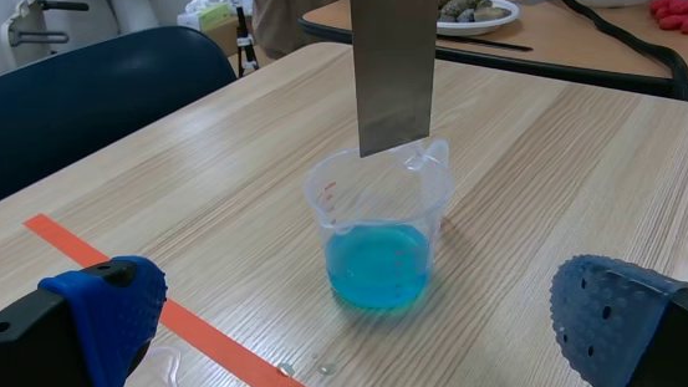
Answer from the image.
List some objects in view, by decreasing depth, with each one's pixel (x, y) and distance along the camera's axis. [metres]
cardboard box: [224, 34], 2.152 m
clear plastic measuring cup: [378, 215], 0.388 m

